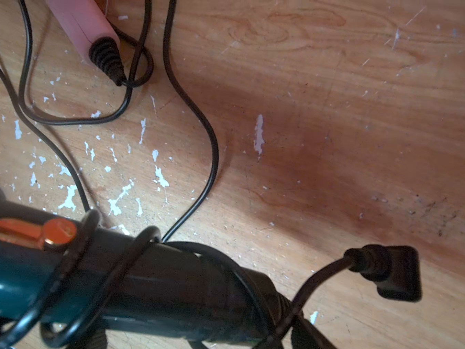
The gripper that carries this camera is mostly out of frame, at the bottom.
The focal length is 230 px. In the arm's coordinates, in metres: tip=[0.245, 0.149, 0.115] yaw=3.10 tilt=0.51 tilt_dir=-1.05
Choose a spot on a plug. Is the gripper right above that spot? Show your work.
Plug: at (395, 273)
Going straight down, the gripper lands at: (201, 332)
Gap right in the picture ~ 0.081 m
Gap up in the picture ~ 0.021 m
Picture right, in the arm's axes = (cos(yaw), sin(yaw)) = (cos(3.10), sin(3.10)) = (-0.999, 0.042)
Picture up, in the arm's axes = (-sin(yaw), cos(yaw)) = (-0.042, -0.999)
Move = gap right * picture right + gap up * picture up = 0.081 * (-0.999, 0.042) + 0.021 * (-0.042, -0.999) = (-0.082, -0.018) m
Goal = tip + move = (0.245, 0.149) + (-0.082, -0.018) = (0.163, 0.131) m
Distance to move = sqrt((-0.082)**2 + (-0.018)**2) = 0.084 m
Lined up (within 0.02 m)? 0.084 >= 0.02, so no
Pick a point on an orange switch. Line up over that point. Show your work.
Orange switch: at (34, 232)
Going straight down, the gripper lands at: (201, 332)
Gap right in the picture ~ -0.042 m
Gap up in the picture ~ 0.042 m
Picture right, in the arm's axes = (cos(yaw), sin(yaw)) = (cos(3.10), sin(3.10)) = (-0.999, 0.042)
Picture up, in the arm's axes = (-sin(yaw), cos(yaw)) = (-0.042, -0.999)
Move = gap right * picture right + gap up * picture up = -0.042 * (-0.999, 0.042) + 0.042 * (-0.042, -0.999) = (0.040, -0.044) m
Goal = tip + move = (0.245, 0.149) + (0.040, -0.044) = (0.285, 0.105) m
Distance to move = sqrt(0.040**2 + (-0.044)**2) = 0.059 m
Already lined up (within 0.02 m)? 0.059 >= 0.02, so no
